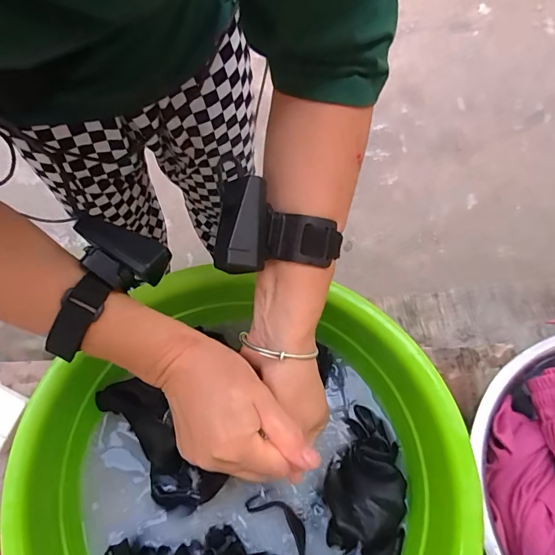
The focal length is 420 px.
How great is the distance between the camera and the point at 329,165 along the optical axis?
1.037ft

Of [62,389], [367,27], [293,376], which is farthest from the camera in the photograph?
[62,389]

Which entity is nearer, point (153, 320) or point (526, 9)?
point (153, 320)

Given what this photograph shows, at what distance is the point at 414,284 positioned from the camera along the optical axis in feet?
3.997

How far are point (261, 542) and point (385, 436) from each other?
0.562ft

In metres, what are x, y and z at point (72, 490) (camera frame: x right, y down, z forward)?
(-0.218, 0.227, 0.425)

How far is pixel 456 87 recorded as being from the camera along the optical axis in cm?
150.4

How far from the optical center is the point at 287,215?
0.316 meters

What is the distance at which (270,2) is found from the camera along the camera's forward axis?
26.5cm

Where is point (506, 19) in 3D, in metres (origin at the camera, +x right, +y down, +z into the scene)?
(0.815, -0.921, 1.606)

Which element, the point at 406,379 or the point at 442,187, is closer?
the point at 406,379

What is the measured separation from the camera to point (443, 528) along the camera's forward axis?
37.8 cm

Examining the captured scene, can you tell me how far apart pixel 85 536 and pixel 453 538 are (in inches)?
14.16

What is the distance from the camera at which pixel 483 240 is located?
4.068 feet

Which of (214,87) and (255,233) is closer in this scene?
(255,233)

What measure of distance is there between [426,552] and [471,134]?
1.366 meters

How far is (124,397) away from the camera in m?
0.443

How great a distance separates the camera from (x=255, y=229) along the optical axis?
0.304 metres

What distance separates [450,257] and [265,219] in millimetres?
1028

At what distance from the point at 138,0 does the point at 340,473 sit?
1.502 feet

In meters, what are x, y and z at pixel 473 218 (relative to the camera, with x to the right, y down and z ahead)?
(0.571, -0.170, 1.286)

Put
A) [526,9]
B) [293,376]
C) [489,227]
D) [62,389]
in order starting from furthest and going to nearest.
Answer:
[526,9], [489,227], [62,389], [293,376]

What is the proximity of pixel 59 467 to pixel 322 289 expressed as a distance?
331 millimetres
